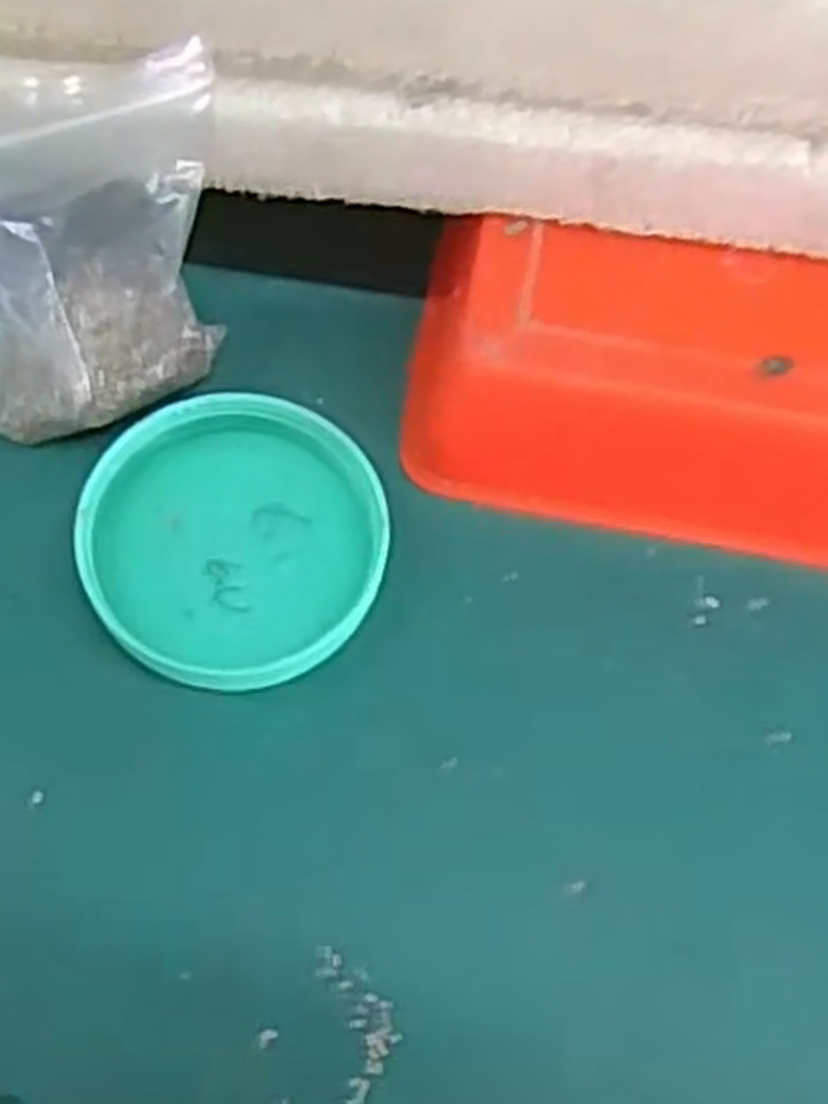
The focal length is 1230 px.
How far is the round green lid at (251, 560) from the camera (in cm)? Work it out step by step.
Edge pixels: (71, 542), (391, 542)
Physical span ≈ 7.1 cm
Span in pixels = 391 - 71 = 320 px
Depth = focal length * physical span / span in pixels = 1230 * 7.1 / 320 = 27.3 cm
